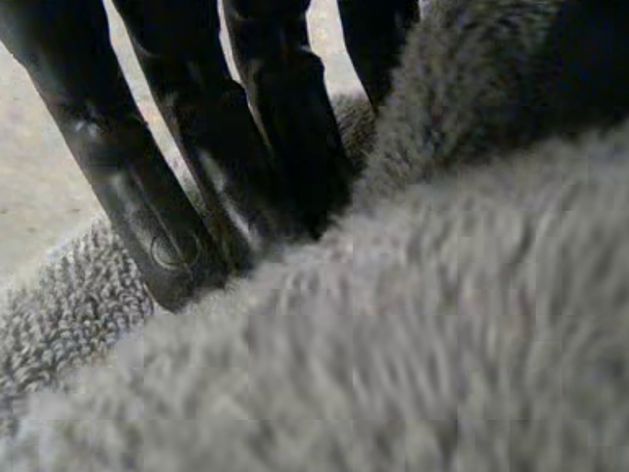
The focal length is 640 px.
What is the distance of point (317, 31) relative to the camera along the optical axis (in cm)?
52.1

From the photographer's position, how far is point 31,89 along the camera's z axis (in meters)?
0.495

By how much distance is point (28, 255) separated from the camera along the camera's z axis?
50.6 centimetres

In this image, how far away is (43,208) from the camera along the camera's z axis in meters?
0.504
